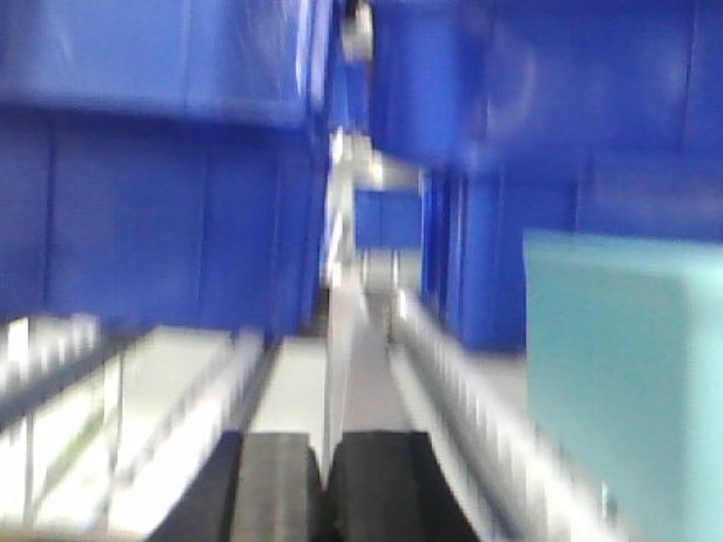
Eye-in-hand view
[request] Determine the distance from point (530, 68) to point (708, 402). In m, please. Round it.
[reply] 0.52 metres.
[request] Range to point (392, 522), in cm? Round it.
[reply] 9 centimetres.
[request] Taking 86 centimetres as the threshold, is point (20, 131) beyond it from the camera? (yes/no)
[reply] No.
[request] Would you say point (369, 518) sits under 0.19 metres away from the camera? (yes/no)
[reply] Yes.
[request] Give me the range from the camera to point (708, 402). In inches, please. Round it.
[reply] 12 inches.
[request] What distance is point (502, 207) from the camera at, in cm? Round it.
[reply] 70 centimetres.
